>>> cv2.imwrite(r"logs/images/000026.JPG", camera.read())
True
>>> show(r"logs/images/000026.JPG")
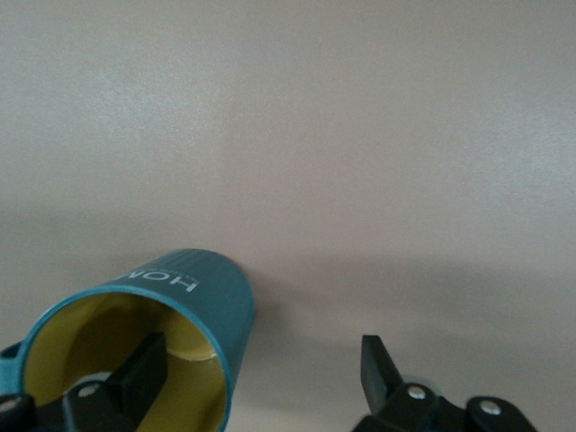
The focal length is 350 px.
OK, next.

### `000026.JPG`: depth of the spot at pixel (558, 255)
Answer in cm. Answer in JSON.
{"result_cm": 21.5}

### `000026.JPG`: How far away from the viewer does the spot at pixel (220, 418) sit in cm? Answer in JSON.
{"result_cm": 14.5}

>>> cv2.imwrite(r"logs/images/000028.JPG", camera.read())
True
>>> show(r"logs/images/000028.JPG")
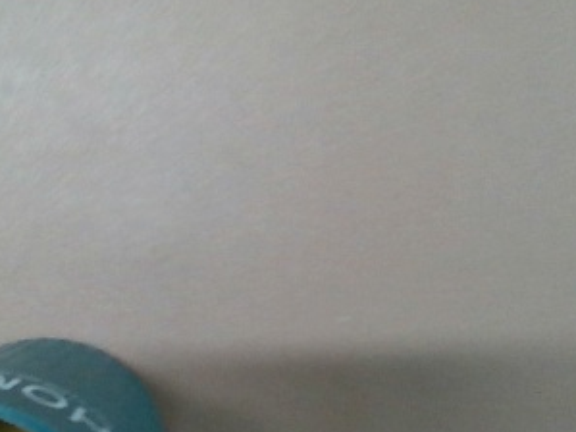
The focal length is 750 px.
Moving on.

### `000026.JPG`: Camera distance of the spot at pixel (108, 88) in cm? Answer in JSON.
{"result_cm": 21.3}

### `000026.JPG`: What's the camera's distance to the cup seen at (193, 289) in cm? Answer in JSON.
{"result_cm": 15.8}

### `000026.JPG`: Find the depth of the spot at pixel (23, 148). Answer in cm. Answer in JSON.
{"result_cm": 21.7}

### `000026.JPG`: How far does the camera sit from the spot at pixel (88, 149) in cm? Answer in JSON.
{"result_cm": 21.6}

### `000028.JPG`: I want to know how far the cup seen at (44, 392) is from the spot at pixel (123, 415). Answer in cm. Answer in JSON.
{"result_cm": 3.0}

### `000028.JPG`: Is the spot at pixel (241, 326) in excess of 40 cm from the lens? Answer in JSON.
{"result": false}

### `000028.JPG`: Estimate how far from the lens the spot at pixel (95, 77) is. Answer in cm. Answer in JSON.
{"result_cm": 23.6}

